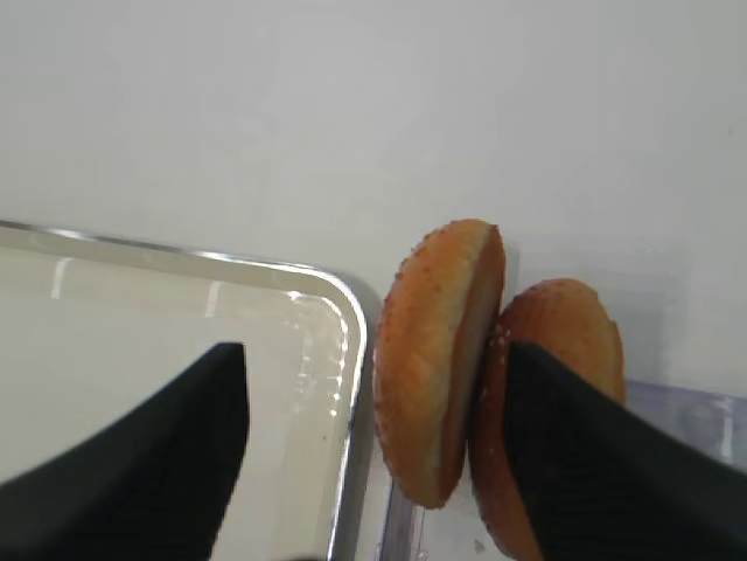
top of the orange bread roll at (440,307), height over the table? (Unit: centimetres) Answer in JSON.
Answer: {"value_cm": 11.2}
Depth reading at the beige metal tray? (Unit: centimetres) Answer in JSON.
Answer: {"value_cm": 27.1}
